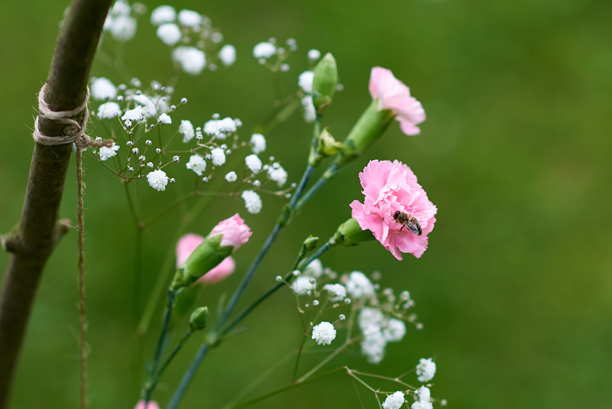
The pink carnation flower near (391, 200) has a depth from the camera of 29.4 centimeters.
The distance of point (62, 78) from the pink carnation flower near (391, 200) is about 12.0 centimeters.
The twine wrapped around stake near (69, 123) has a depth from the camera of 28.3 centimeters.
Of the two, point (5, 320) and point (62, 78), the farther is point (5, 320).
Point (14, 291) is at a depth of 35.6 centimeters.
